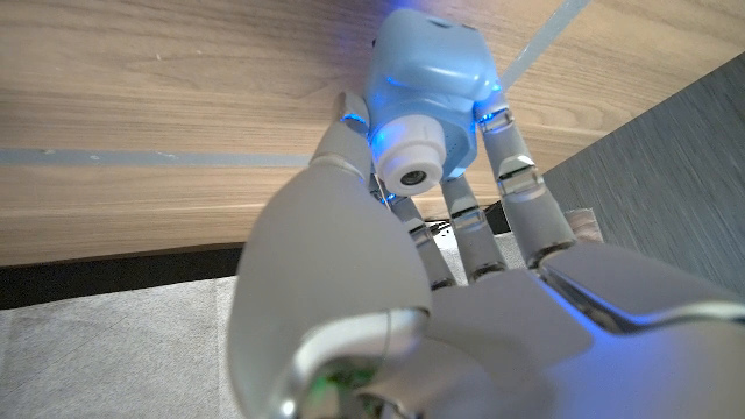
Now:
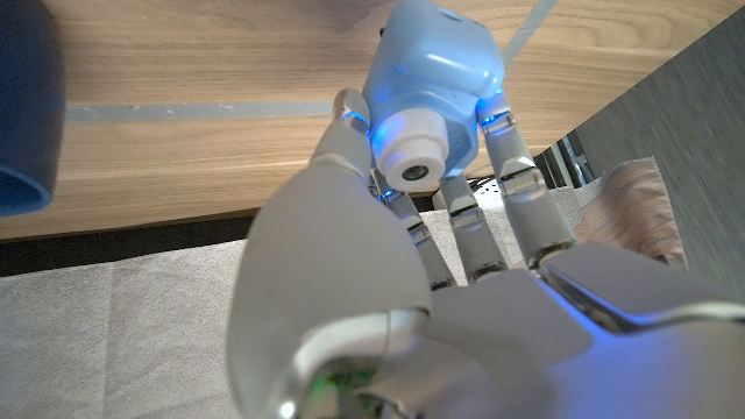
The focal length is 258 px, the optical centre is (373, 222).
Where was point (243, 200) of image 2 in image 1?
[191, 238]
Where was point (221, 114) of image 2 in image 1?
[160, 161]
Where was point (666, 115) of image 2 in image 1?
[601, 163]
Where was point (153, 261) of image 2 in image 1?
[68, 308]
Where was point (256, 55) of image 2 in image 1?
[201, 111]
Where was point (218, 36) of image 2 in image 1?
[154, 92]
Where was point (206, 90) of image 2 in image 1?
[141, 139]
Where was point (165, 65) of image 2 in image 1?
[87, 115]
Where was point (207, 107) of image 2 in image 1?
[143, 155]
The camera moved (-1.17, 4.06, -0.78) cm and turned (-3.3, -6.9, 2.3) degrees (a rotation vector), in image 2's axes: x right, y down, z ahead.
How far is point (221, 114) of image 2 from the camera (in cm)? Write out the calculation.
Same point in image 1: (160, 161)
Lens distortion: small, but non-square pixels can throw off triangulation
Depth by eye ≈ 24.7 cm
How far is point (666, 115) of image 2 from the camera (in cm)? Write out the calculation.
Same point in image 1: (601, 163)
Lens distortion: small, but non-square pixels can throw off triangulation
Depth by eye ≈ 118.6 cm
